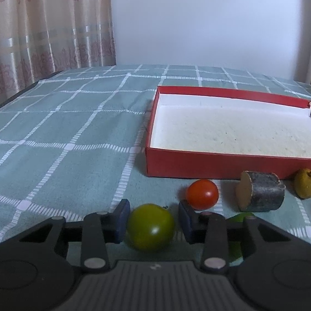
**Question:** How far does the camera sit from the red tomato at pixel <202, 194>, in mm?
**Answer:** 160 millimetres

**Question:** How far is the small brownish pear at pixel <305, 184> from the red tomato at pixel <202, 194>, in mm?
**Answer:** 108 millimetres

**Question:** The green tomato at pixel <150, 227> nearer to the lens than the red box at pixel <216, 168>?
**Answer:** yes

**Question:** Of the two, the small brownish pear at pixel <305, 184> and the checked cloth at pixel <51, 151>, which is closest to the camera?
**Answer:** the small brownish pear

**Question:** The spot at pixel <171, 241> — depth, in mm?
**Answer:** 142 millimetres

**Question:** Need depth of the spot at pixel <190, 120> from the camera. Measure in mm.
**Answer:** 293 millimetres

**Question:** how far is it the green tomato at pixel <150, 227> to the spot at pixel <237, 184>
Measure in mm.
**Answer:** 108 millimetres

